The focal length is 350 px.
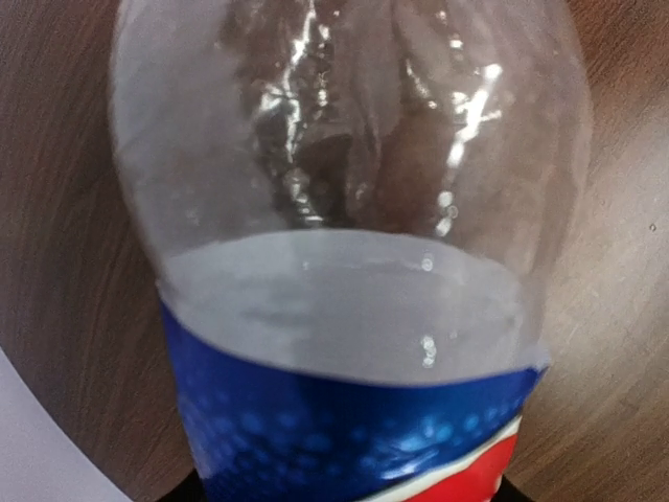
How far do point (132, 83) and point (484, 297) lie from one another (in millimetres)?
155

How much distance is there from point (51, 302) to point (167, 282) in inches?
4.02

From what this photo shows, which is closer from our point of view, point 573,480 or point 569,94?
point 569,94

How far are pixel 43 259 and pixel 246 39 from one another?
161 millimetres

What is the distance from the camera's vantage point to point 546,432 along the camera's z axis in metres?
0.113

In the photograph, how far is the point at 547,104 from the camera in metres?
0.089

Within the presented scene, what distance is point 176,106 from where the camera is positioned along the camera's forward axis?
0.364ft

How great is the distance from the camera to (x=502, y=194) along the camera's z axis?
0.320 feet

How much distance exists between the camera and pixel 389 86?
0.096 m

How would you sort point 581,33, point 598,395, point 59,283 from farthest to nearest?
1. point 59,283
2. point 598,395
3. point 581,33

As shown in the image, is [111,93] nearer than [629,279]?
No

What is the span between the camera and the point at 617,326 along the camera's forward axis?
9.9 cm

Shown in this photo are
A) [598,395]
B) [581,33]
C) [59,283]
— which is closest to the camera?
[581,33]

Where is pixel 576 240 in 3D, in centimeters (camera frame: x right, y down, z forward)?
(7.6, -0.7, 9.7)

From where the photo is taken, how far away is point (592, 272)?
98mm

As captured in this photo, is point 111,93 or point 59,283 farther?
point 59,283

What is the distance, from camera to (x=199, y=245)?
120 mm

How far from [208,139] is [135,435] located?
16.7cm

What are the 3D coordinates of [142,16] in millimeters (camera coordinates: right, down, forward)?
(-83, -102, 105)

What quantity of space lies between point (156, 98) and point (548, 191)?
14.2 cm

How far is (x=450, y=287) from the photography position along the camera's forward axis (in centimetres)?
10.6

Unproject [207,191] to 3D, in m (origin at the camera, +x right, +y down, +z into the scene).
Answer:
(-0.048, -0.024, 0.115)

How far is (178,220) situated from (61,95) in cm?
10.6
